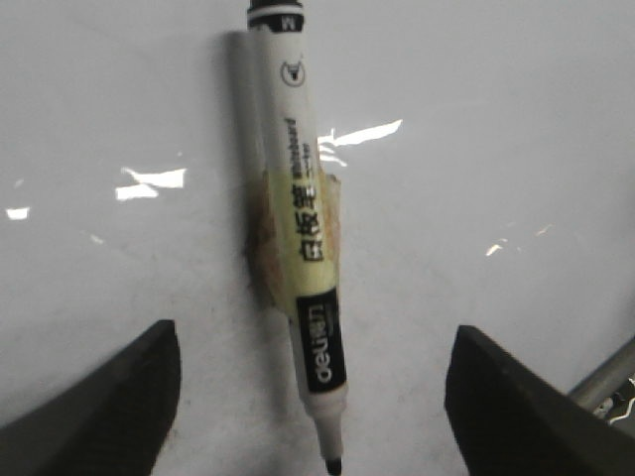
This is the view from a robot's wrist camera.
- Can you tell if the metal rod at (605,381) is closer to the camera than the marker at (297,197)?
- No
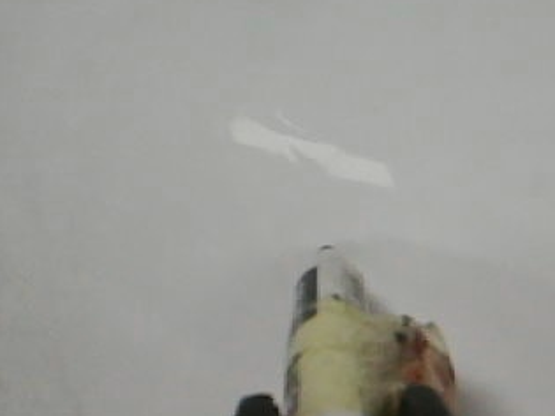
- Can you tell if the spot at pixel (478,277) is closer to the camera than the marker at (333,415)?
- No
